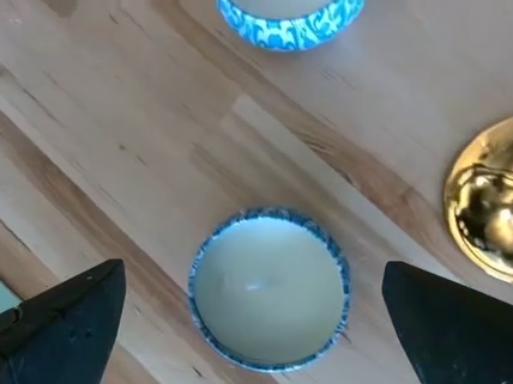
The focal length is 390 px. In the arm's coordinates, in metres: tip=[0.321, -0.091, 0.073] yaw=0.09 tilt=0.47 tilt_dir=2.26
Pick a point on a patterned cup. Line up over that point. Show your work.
Patterned cup: pixel (270, 286)
Going straight down, the gripper lands at: (277, 273)
Gap right in the image ≈ -0.002 m
Gap up in the image ≈ -0.005 m
Image right, in the arm's axes = (cos(yaw), sin(yaw)) = (cos(0.09), sin(0.09)) = (0.996, 0.090)
Image up, in the arm's axes = (-sin(yaw), cos(yaw)) = (-0.090, 0.996)
Move = gap right × image right + gap up × image up = -0.002 × (0.996, 0.090) + (-0.005) × (-0.090, 0.996) = (-0.002, -0.005) m
Target = tip + move = (0.321, -0.091) + (-0.002, -0.005) = (0.319, -0.096) m
Distance to move = √((-0.002)² + (-0.005)²) = 0.005 m
Lined up before moving (within 0.02 m)? 0.005 < 0.02, so yes
